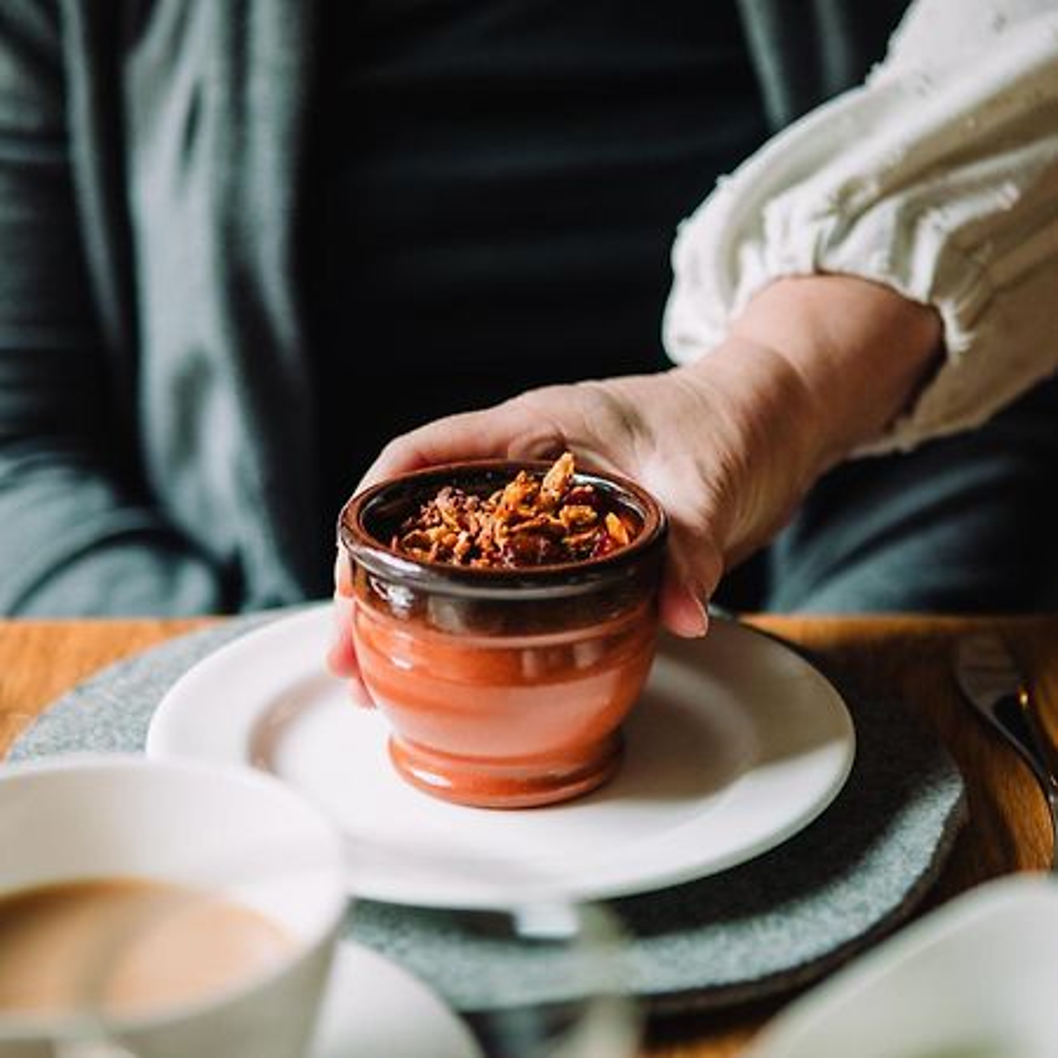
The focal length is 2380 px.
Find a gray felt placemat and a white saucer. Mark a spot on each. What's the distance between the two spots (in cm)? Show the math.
Gray felt placemat: at (668, 925), depth ≈ 56.9 cm
White saucer: at (612, 840), depth ≈ 60.0 cm
Gap in the image plane ≈ 2.0 cm
Depth gap = 60.0 - 56.9 = 3.1 cm
Straight-line distance = √(gap in the image plane² + depth gap²) = √(2.0² + 3.1²) = 3.7 cm
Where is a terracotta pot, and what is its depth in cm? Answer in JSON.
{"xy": [501, 647], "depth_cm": 59.1}
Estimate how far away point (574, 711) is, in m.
0.604
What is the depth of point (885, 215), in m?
0.766
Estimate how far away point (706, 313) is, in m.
0.850
